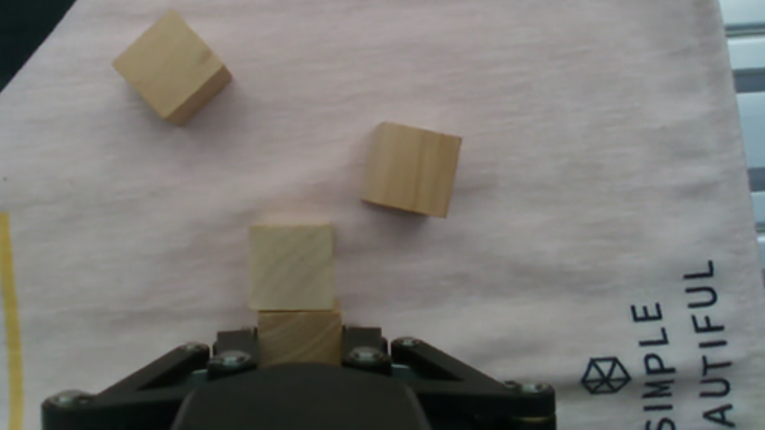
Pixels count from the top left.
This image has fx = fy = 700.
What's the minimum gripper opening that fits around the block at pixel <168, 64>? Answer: Edge to edge, the block at pixel <168, 64> spans 0.036 m.
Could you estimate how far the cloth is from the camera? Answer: In this image, the depth of the cloth is roughly 0.284 m.
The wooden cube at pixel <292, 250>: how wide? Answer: The true width of the wooden cube at pixel <292, 250> is 0.030 m.
